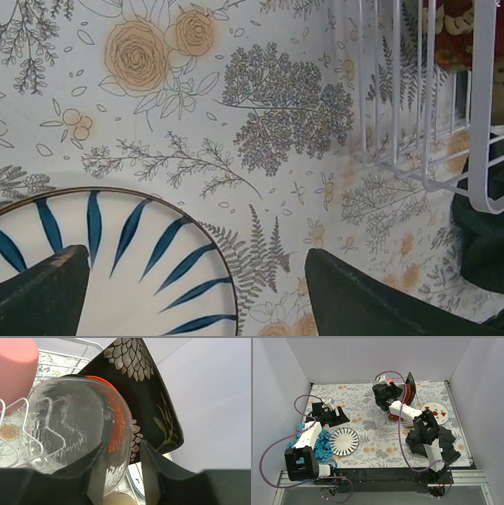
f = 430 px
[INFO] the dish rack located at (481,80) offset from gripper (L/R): 15.3 cm to the right
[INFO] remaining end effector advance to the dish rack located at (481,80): 11.9 cm
